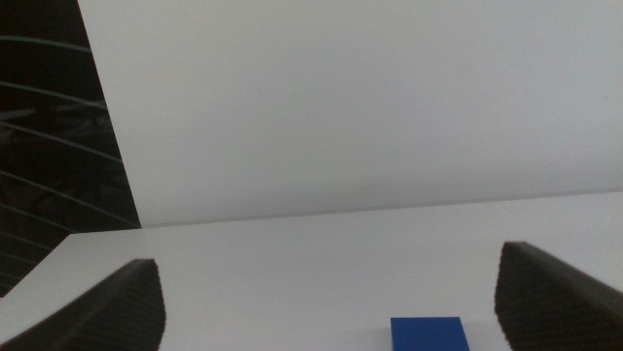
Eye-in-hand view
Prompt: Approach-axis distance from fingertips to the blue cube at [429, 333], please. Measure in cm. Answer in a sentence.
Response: For the fingertips to be even with the blue cube at [429, 333], the arm must advance 15.4 cm.

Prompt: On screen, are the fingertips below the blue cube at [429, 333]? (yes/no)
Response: No.

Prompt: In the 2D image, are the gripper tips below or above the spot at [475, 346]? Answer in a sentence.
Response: The gripper tips appear above the spot at [475, 346] in the 2D image.

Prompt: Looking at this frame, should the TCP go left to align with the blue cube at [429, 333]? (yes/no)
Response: no

